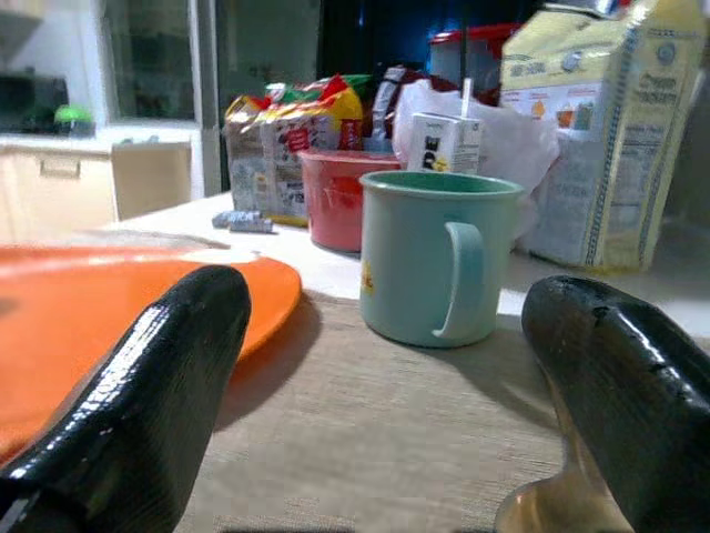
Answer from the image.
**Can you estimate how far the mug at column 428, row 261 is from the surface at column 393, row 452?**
8.9 cm

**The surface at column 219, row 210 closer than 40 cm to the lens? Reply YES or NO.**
NO

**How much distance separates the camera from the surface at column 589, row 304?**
7.9 cm

